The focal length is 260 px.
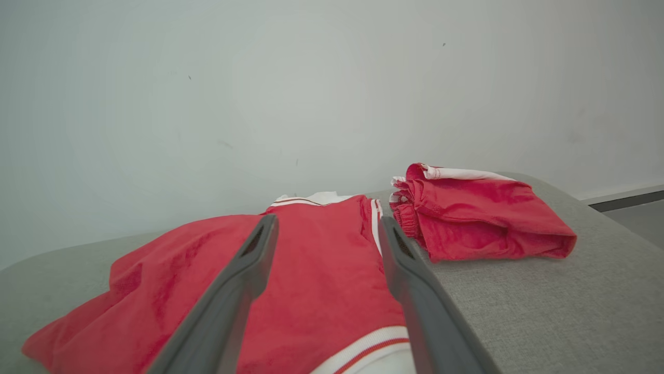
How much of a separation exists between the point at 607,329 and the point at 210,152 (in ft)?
2.401

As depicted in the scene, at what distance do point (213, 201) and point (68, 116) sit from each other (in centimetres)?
39.9

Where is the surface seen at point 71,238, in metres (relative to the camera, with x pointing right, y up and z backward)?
(-0.831, -0.101, -0.782)

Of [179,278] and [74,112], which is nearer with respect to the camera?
[179,278]

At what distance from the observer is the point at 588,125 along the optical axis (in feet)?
1.996

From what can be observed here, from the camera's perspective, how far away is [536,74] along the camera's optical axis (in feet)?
1.836

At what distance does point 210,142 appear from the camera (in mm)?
634

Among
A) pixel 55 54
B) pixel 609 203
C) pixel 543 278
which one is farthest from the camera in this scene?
pixel 609 203

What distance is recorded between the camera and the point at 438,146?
0.637m

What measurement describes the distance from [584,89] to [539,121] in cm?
11.7

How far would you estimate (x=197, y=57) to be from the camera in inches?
21.73

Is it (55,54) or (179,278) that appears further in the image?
(55,54)

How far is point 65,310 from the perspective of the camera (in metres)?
0.331

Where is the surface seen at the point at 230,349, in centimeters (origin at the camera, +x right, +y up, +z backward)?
(-2.8, -3.9, -6.8)

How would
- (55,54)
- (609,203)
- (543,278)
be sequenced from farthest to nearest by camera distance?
(609,203) → (55,54) → (543,278)

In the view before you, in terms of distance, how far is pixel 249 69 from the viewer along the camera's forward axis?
56.2 cm

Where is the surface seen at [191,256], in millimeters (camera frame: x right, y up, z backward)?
(-152, -54, -273)

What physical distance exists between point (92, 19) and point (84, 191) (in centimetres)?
44.5

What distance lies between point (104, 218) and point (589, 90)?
133.4cm

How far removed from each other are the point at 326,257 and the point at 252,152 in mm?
474

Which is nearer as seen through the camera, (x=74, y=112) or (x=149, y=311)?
(x=149, y=311)

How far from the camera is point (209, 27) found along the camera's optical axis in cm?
52.7

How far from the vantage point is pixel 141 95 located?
585 millimetres
